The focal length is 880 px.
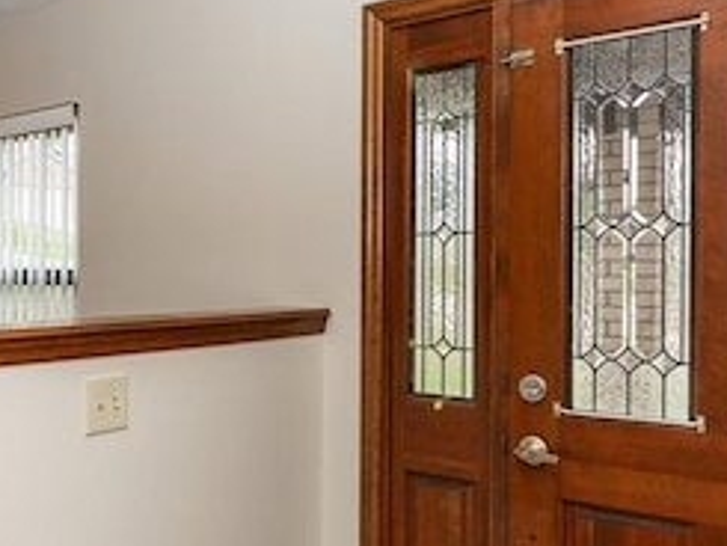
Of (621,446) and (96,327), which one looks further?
(621,446)

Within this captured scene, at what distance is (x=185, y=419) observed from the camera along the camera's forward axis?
2125mm

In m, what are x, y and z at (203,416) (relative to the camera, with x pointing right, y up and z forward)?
(-0.41, -0.37, 2.18)

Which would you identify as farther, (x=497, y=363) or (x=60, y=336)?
(x=497, y=363)

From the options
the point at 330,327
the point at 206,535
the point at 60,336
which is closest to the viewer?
the point at 60,336

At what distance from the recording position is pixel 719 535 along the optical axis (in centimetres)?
213

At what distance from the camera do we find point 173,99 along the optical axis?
114 inches

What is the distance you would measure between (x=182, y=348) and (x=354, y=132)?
0.83 metres

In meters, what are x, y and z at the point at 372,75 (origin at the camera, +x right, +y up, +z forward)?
(0.00, 0.54, 2.52)

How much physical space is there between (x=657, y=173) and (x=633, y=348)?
404 mm

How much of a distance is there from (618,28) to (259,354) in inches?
45.3

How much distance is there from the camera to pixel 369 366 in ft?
8.23

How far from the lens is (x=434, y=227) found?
2.49m

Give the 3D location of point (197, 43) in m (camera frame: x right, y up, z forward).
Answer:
(-0.55, 0.75, 2.85)

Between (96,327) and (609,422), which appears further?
(609,422)

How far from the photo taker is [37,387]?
170 cm

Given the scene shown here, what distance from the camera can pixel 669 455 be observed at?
2178mm

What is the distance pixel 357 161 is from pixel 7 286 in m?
1.78

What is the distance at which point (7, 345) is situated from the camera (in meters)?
1.61

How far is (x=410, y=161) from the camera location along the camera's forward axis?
98.6 inches

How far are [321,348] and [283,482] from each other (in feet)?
1.33

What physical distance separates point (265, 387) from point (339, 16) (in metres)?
1.08

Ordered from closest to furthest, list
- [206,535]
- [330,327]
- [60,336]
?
1. [60,336]
2. [206,535]
3. [330,327]
